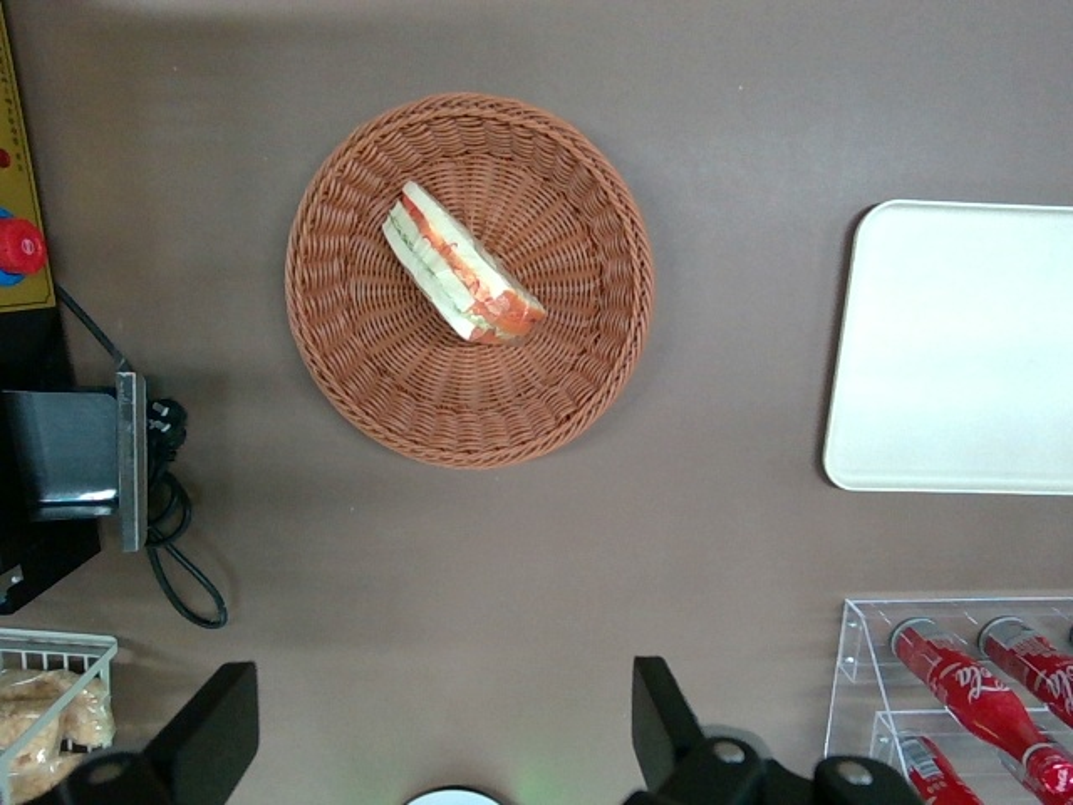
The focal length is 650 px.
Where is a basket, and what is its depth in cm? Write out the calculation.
Position in the image: (359, 388)
Edges: (469, 94), (469, 468)
Size in pixels = 468 - 94 = 374 px
Actual size ~ 29.6 cm
Distance = focal length * actual size / size in pixels = 650 * 29.6 / 374 = 51.4 cm
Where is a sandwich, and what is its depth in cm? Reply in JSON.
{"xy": [460, 265], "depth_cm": 49.2}
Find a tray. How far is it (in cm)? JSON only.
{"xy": [963, 344], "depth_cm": 59.8}
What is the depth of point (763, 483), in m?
0.624
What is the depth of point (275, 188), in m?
0.548
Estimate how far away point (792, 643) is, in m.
0.665
